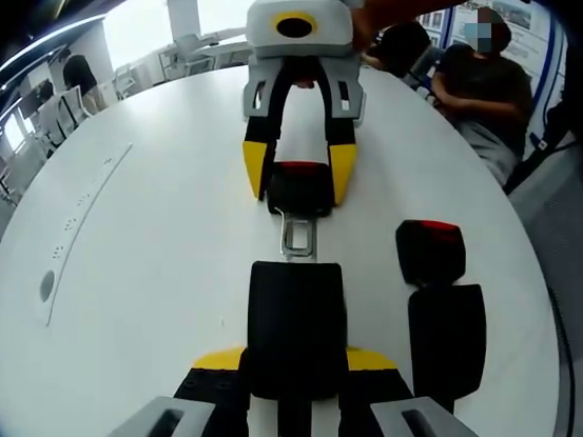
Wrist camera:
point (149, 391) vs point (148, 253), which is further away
point (148, 253)
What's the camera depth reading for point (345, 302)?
13.1 cm
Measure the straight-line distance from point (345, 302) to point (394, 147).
20.3 cm
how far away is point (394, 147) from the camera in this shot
24.4 cm
